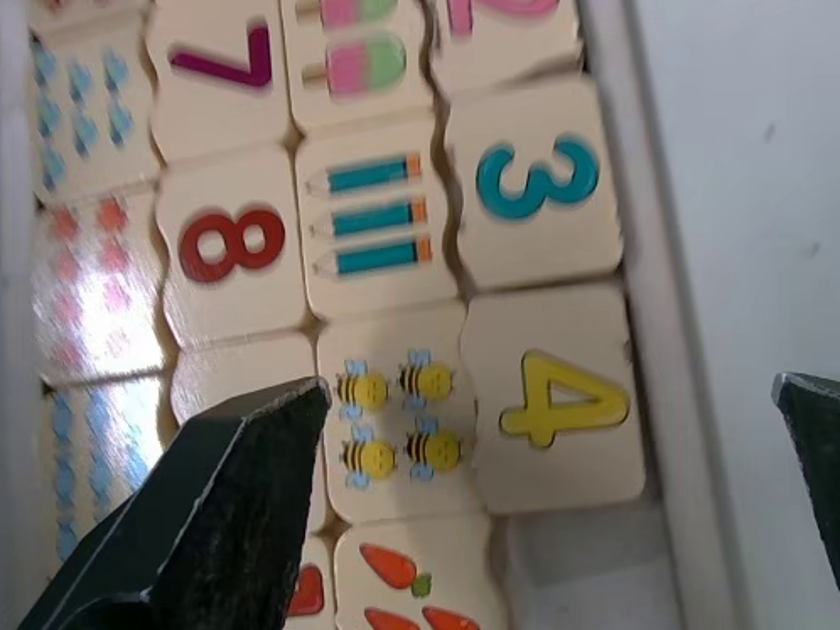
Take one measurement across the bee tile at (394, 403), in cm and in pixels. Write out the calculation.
True span ~ 3.5 cm
Edges: (384, 317), (409, 516)
Apparent span = sqrt((409 - 384)**2 + (516 - 317)**2) = 201 px
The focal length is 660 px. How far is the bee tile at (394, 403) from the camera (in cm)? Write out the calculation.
Distance from the camera = focal length * true span / apparent span = 660 * 3.5 / 201 = 11.5 cm
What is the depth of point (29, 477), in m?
0.13
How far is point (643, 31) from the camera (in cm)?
11.8
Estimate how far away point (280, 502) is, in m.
0.08
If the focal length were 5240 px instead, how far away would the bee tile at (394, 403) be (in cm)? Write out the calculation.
Distance from the camera = focal length * true span / apparent span = 5240 * 3.5 / 201 = 91.2 cm
